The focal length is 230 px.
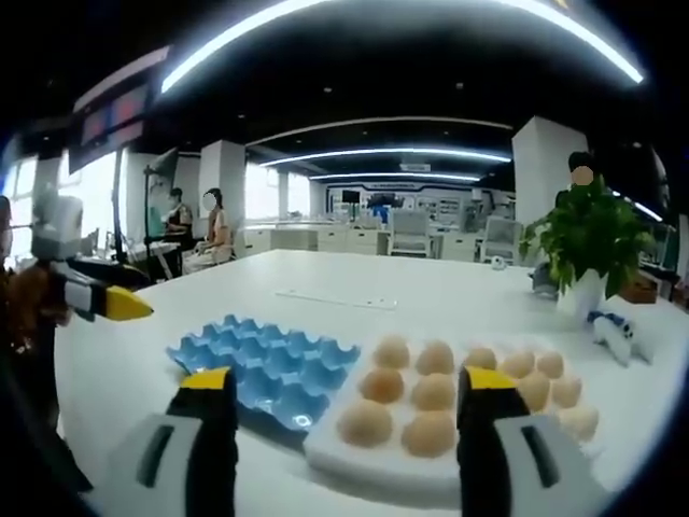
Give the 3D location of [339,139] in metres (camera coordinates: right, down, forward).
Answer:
(-0.168, -2.718, 4.296)

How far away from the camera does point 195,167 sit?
379.5cm

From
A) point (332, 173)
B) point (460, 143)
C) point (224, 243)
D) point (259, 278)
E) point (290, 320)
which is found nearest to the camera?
point (290, 320)

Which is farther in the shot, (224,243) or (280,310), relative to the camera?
(224,243)

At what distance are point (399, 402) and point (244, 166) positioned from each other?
4.946 meters

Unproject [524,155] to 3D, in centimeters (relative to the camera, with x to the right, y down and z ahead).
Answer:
(261.6, -163.8, 226.3)

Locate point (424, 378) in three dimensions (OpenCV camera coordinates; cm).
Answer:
(7.3, 10.6, 18.6)

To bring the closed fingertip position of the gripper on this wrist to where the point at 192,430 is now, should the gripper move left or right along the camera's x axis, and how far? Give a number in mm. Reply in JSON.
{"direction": "left", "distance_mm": 64}

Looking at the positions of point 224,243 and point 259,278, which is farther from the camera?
point 224,243

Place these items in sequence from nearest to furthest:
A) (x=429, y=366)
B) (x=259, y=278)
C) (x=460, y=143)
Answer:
1. (x=429, y=366)
2. (x=259, y=278)
3. (x=460, y=143)

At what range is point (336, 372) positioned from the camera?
229 millimetres

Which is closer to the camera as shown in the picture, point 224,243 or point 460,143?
point 224,243

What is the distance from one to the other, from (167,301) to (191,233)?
2.244 meters

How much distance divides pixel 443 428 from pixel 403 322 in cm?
27.6

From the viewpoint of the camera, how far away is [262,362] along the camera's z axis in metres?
0.218

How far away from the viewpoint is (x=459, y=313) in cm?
42.3

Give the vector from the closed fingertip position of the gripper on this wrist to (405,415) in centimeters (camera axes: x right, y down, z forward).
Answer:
(3.8, 7.2, 3.1)

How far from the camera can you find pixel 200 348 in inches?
9.29

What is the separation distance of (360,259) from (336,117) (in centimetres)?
339.2

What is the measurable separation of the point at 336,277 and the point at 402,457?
0.588 meters

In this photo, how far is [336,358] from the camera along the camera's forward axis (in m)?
0.266

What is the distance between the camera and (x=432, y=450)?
0.116 metres

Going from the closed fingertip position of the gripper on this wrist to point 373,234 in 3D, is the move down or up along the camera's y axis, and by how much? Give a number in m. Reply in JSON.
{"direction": "up", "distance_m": 0.432}

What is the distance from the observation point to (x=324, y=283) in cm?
62.5

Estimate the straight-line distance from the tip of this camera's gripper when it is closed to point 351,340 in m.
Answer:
0.221

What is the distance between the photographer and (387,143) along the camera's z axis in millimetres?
4331

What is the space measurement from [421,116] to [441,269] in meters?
3.334
